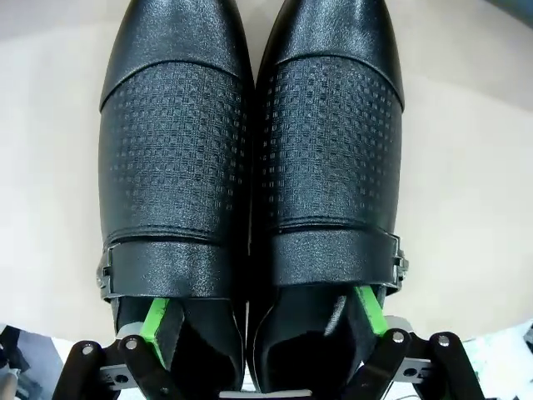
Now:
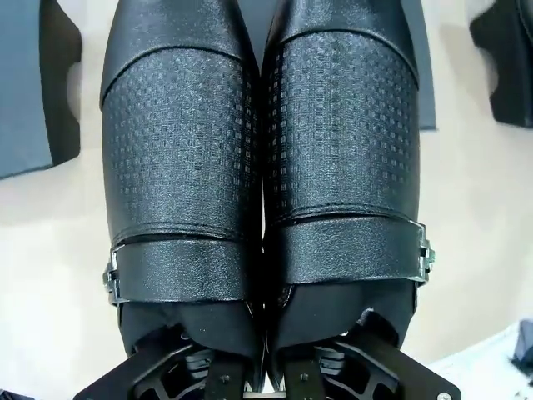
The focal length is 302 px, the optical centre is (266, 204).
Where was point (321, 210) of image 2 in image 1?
moved
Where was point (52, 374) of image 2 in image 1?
[24, 293]
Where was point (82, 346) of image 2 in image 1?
[77, 256]
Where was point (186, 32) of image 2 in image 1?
moved
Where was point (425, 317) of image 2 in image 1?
[520, 282]
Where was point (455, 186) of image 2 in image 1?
out of view
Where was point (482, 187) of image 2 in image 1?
out of view
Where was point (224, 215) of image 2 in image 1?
moved
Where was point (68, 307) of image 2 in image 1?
[61, 187]
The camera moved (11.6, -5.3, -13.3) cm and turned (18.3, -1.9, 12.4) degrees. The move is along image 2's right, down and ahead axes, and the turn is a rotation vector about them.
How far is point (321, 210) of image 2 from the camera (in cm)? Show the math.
Same point in image 1: it moved, so can't triangulate
Depth ≈ 9.6 cm
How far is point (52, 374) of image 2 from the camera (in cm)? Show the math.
Same point in image 1: (24, 293)
Lens distortion: too large to triangulate
Depth ≈ 30.5 cm
